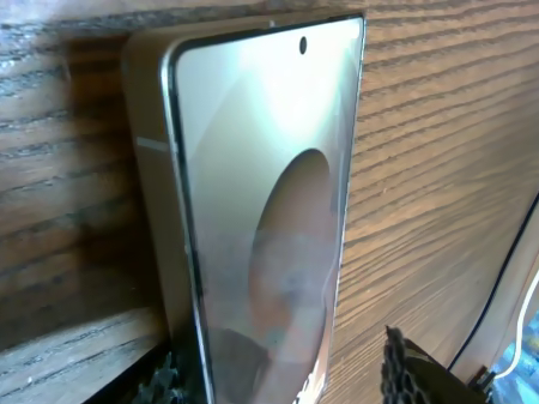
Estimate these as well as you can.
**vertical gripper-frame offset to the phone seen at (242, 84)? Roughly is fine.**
6 cm up

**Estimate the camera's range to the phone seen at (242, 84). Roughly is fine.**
7 cm

